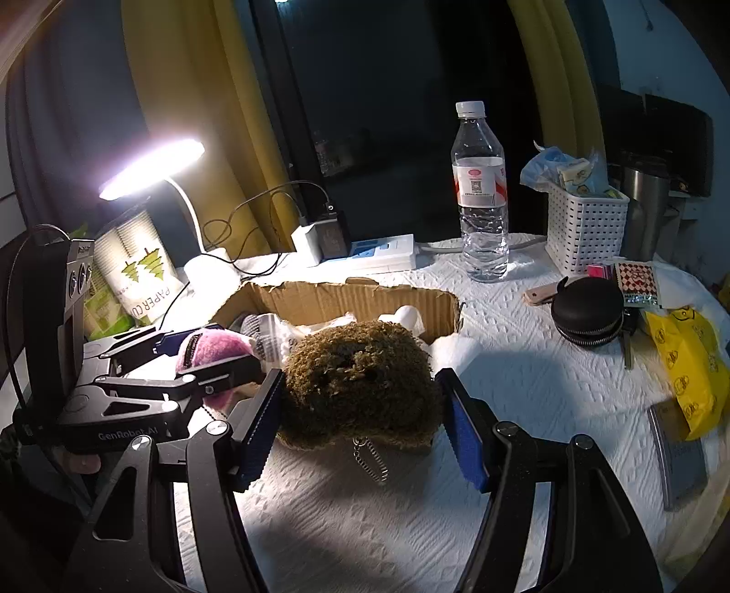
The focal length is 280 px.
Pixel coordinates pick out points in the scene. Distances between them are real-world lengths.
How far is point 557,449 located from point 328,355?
91 millimetres

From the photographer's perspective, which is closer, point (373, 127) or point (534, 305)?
point (534, 305)

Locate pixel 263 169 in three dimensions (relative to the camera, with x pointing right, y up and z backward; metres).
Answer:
(-0.217, 0.283, -0.549)

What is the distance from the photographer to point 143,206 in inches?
15.14

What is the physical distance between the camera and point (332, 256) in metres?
0.43

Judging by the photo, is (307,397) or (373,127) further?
(373,127)

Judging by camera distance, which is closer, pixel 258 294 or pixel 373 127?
pixel 258 294

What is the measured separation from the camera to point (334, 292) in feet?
0.95

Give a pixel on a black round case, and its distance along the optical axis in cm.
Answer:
[588,310], 20.1 cm

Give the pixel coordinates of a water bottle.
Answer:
(479,195)

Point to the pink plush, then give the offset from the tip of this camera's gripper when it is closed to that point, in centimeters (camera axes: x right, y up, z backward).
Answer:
[210,346], offset (-9.7, 0.6, -3.0)

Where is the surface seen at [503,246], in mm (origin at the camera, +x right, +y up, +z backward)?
(176, 64, -314)

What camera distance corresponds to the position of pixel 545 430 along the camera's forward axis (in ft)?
0.56

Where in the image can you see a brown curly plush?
[360,378]

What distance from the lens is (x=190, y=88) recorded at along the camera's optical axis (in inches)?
15.15

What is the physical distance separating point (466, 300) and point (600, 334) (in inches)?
6.56

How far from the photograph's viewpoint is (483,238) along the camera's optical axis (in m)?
0.31

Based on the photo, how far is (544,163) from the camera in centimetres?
30.0

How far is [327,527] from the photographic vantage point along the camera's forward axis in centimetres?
15.5

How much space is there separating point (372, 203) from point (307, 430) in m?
0.80

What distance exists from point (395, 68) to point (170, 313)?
0.82 m
